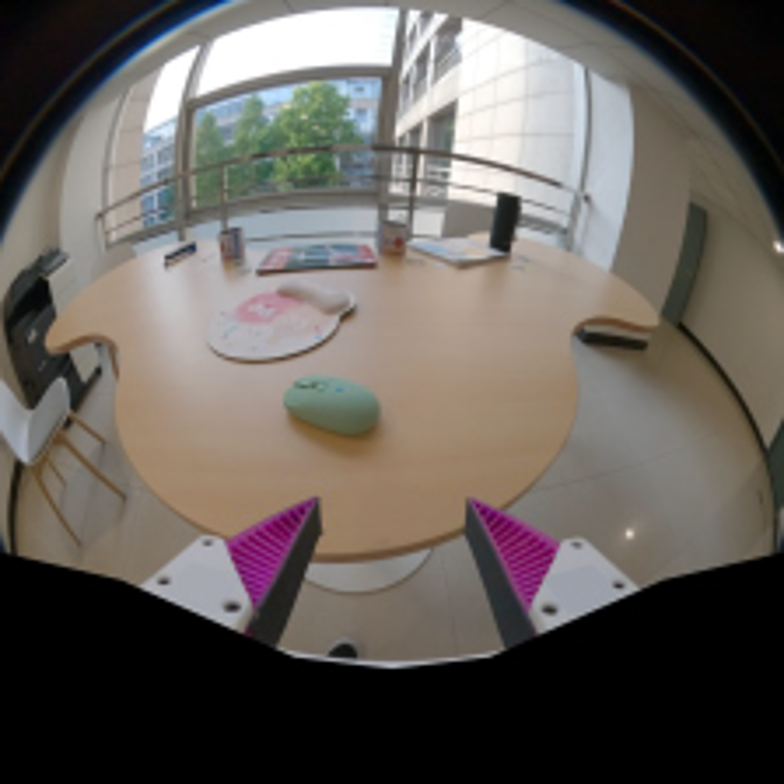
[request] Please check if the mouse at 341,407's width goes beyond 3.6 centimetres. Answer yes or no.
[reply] Yes.
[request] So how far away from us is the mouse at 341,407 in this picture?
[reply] 28.9 centimetres.
